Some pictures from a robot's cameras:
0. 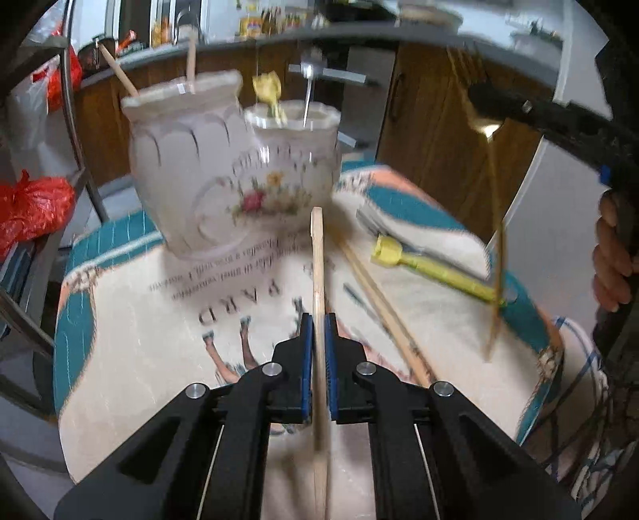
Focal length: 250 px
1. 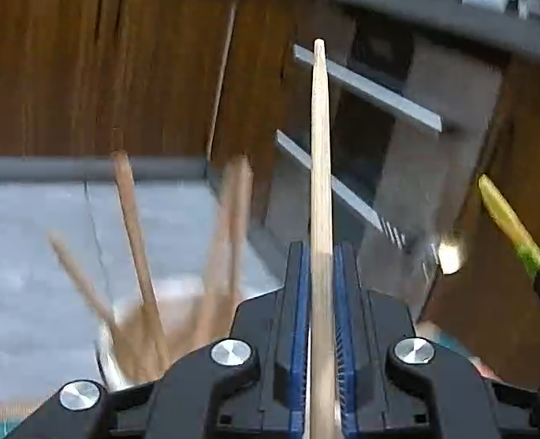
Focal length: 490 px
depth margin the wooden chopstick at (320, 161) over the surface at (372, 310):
2.6 inches
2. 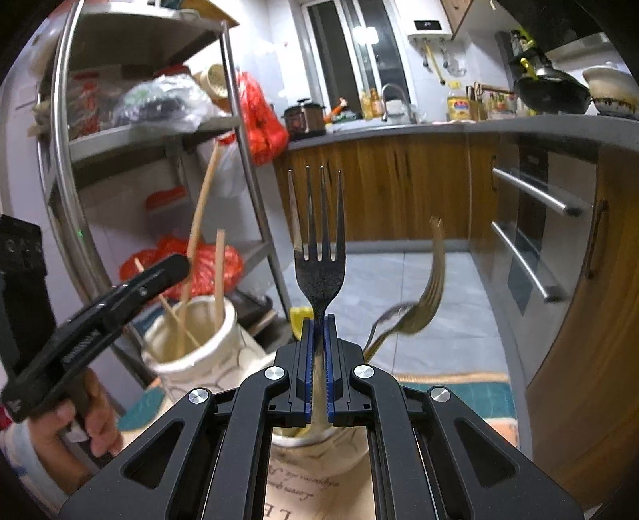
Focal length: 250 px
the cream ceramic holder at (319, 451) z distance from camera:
4.5 inches
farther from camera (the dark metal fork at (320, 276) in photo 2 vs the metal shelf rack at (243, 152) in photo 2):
the metal shelf rack
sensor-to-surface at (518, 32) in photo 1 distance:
21.8 inches
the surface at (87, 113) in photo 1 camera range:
56.6 inches
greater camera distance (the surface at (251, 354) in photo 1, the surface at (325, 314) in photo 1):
the surface at (325, 314) in photo 1
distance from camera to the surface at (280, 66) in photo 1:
47.3 inches
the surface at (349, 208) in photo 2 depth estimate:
58.7 inches
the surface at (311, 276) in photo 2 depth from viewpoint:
4.8 inches
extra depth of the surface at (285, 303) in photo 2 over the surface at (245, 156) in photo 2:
9.6 inches
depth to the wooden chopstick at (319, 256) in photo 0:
6.1 inches
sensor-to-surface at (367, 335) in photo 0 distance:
6.1 inches
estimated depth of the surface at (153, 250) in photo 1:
52.6 inches
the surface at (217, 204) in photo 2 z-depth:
41.2 inches
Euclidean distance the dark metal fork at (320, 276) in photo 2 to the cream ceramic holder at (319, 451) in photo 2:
4.1 inches
